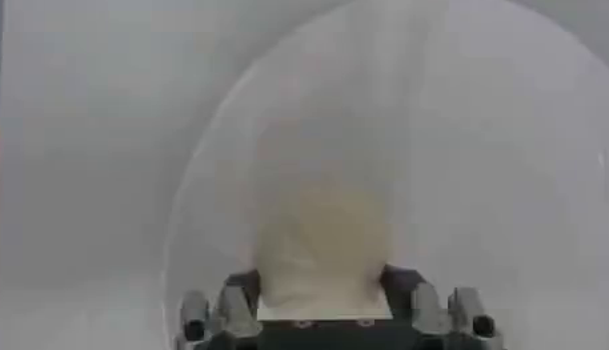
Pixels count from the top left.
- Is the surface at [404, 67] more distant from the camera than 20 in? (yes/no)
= no
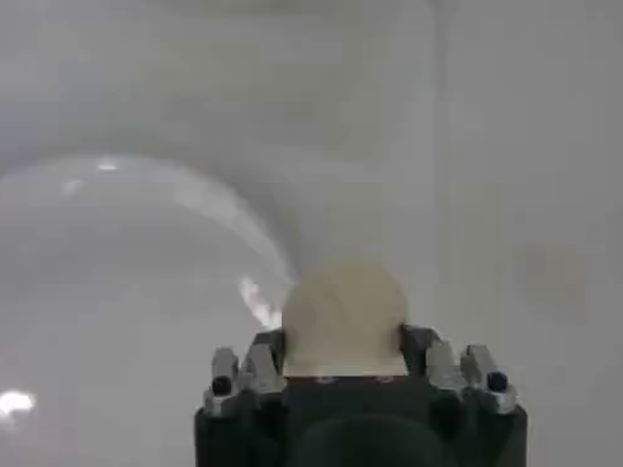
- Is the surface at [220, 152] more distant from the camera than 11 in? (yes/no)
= yes
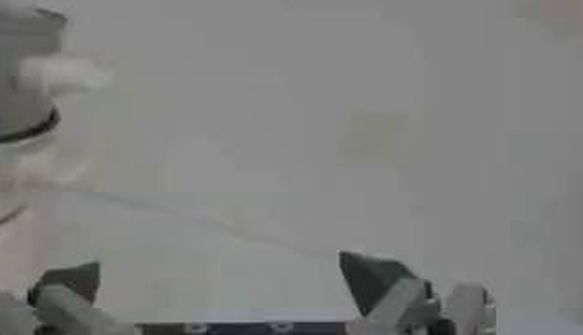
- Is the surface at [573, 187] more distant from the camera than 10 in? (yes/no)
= yes
